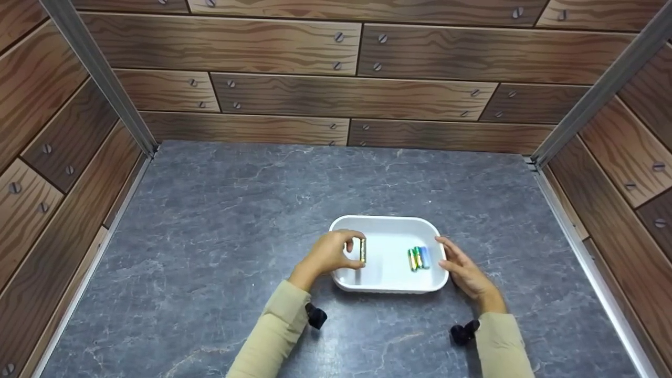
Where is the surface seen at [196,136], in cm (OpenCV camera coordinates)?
(-38.0, -13.8, 84.5)

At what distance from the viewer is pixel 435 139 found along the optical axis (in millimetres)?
851

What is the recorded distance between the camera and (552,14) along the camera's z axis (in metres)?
0.57

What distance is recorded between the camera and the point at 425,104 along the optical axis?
75.1 centimetres

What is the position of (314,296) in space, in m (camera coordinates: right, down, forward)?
(-0.023, 0.240, 0.600)

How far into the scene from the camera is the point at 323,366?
525 mm

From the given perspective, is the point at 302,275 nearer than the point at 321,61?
Yes

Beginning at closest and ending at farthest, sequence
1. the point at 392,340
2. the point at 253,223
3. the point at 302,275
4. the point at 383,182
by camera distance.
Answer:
the point at 302,275
the point at 392,340
the point at 253,223
the point at 383,182

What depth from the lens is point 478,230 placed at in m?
0.71

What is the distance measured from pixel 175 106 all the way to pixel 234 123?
0.15 m

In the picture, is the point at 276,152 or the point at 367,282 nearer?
the point at 367,282

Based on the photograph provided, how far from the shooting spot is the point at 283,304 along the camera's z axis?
448mm

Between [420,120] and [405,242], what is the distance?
0.35m

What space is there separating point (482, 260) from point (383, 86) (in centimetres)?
47.8

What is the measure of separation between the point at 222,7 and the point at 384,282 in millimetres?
658

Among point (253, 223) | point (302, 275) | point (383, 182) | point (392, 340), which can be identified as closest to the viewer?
point (302, 275)

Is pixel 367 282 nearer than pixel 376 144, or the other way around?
pixel 367 282

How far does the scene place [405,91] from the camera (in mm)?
724

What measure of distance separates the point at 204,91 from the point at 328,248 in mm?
516

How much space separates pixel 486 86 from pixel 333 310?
0.64 metres

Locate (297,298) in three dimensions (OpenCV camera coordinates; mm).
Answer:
(-44, 185, 456)

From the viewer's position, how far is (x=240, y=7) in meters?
0.57

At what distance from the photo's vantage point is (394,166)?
2.714 ft
